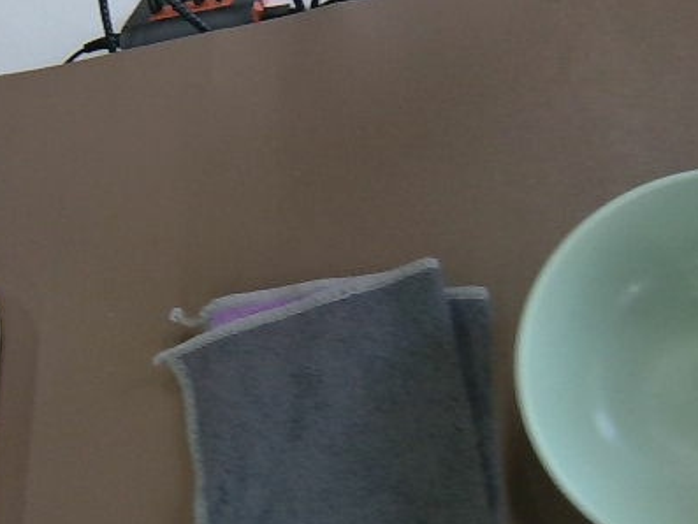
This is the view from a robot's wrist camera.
Is the distance from the camera to the spot at pixel (283, 435) greater than the distance to the spot at pixel (619, 211)?
Yep
camera to the spot at pixel (190, 370) distance pls
36.7 centimetres
Tell me if the spot at pixel (357, 473) is beyond 10 centimetres from the camera.
Yep
Please give distance of the spot at pixel (83, 296) from the spot at pixel (357, 473).
16.5 centimetres
Out of the spot at pixel (607, 213) and the spot at pixel (663, 51), which is closer in?
The spot at pixel (607, 213)
